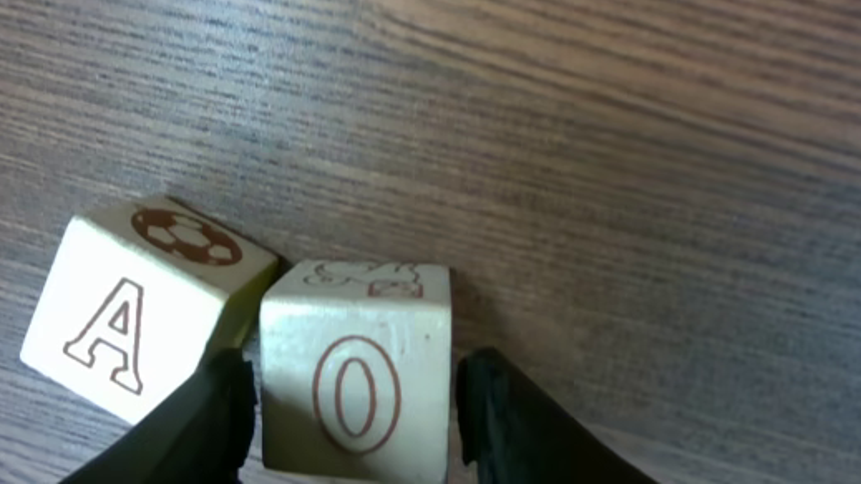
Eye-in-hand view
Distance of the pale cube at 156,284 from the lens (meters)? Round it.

0.09

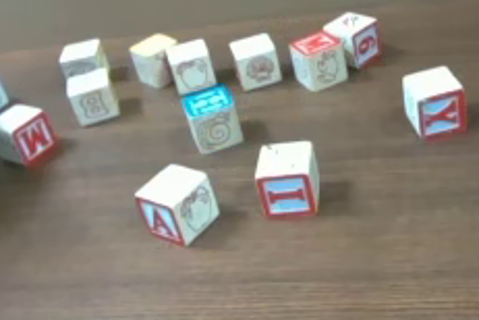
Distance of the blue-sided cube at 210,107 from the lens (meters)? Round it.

0.43

